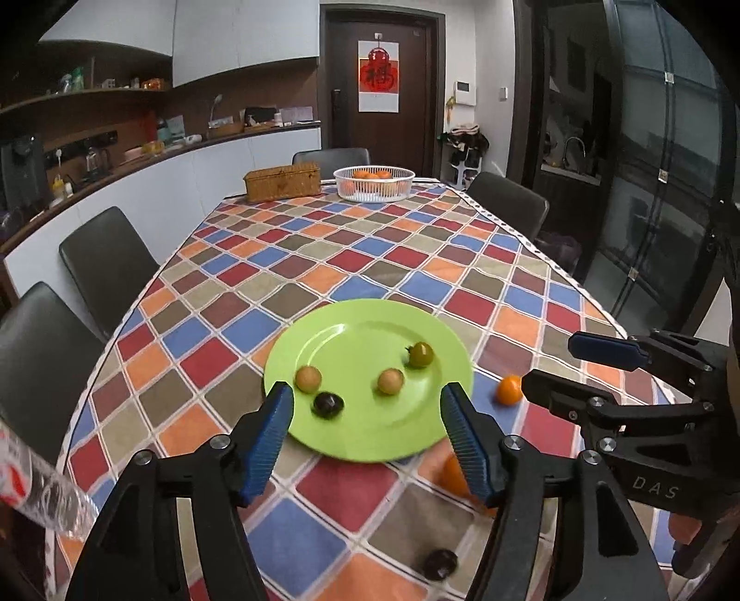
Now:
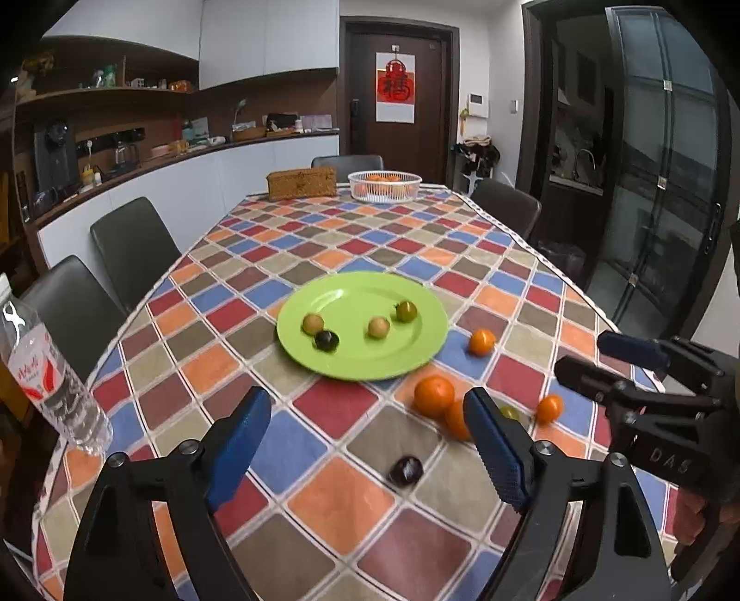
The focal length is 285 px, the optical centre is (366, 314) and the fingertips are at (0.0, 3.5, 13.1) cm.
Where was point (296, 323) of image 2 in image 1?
[287, 379]
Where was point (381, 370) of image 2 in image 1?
[399, 444]
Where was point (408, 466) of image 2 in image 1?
[443, 567]
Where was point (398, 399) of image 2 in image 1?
[422, 475]
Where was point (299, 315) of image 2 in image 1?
[290, 364]
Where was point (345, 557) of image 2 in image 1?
out of view
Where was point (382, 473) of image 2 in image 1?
[411, 566]
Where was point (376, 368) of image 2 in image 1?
[392, 440]
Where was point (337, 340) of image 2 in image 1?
[341, 404]
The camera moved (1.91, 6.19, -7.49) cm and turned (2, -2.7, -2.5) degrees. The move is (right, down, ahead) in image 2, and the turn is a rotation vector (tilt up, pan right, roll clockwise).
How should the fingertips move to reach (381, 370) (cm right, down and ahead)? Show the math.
In image 1: (399, 444)
Lens distortion: too large to triangulate
Depth by eye: about 29.3 cm
Right of the camera: about 1.6 cm
Down from the camera: about 5.9 cm
Offset = (right, down, depth) - fingertips = (1.6, 5.9, 29.3) - (0.0, 3.5, 13.1) = (1.6, 2.4, 16.2) cm
Would closing now pinch that exact spot? no
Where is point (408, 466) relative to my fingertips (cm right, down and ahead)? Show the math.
In image 1: (443, 567)
Lens distortion: too large to triangulate
Depth by eye: about 20.4 cm
Right of the camera: about 3.4 cm
Down from the camera: about 12.3 cm
Offset = (right, down, depth) - fingertips = (3.4, 12.3, 20.4) - (0.0, 3.5, 13.1) = (3.4, 8.8, 7.3) cm
Would closing now pinch that exact spot? no
